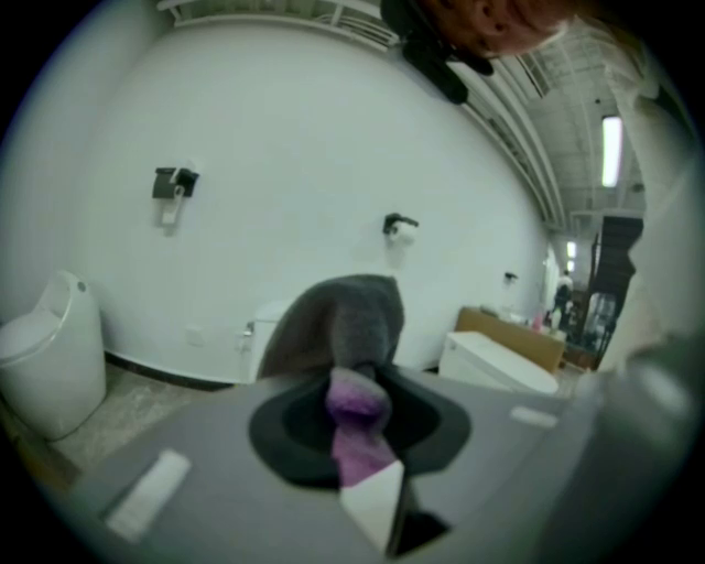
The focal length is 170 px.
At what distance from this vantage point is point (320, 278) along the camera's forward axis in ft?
2.56

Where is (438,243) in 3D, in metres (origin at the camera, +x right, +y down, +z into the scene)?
(0.577, -0.259, 1.026)

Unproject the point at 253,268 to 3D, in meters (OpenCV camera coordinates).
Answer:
(-0.435, -0.062, 0.664)

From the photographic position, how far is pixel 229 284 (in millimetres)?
634

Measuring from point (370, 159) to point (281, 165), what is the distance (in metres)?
0.46

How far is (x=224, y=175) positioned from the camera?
0.54 metres

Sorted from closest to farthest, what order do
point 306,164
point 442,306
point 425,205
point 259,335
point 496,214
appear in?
point 259,335, point 306,164, point 425,205, point 442,306, point 496,214

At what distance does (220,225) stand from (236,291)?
29.8cm

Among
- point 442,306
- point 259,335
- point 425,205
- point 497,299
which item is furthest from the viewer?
point 497,299

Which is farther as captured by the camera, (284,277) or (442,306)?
(442,306)

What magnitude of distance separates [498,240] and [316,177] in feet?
5.88

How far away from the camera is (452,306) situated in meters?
1.18

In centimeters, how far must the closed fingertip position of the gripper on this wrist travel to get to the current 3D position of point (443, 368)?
107.4

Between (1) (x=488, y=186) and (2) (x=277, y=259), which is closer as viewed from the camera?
(2) (x=277, y=259)

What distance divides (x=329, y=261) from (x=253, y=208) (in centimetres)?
41.9

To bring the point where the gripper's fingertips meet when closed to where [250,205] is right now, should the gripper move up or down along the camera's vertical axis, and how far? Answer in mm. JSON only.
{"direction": "up", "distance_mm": 387}

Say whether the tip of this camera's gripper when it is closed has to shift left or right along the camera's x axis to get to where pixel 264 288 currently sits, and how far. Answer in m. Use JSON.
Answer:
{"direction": "left", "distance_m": 0.404}

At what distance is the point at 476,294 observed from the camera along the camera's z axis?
130.3 cm

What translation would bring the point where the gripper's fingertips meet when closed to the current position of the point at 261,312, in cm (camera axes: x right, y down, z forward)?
(-28.6, 3.8, 35.3)

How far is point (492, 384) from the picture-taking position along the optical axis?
57.5cm

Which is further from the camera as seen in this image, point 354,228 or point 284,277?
point 354,228

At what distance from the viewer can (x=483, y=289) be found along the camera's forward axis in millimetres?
1339

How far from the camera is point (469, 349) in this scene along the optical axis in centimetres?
74.7

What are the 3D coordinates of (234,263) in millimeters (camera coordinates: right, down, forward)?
(-516, -81, 628)

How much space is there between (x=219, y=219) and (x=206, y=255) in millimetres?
163

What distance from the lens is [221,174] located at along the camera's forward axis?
53.6 cm

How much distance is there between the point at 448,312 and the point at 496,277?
2.792ft
